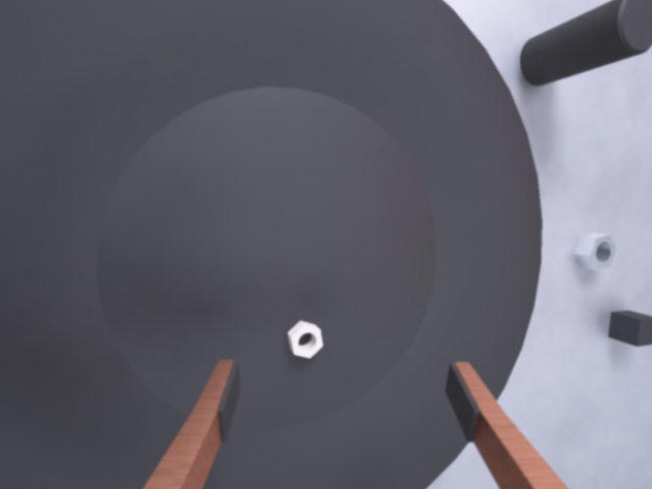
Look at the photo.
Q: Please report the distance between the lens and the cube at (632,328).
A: 0.234m
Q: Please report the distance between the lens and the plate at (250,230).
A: 0.156m
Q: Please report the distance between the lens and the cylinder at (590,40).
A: 0.164m
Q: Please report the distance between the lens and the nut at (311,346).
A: 0.166m
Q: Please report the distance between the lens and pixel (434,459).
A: 0.187m
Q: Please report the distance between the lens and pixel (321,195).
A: 0.165m
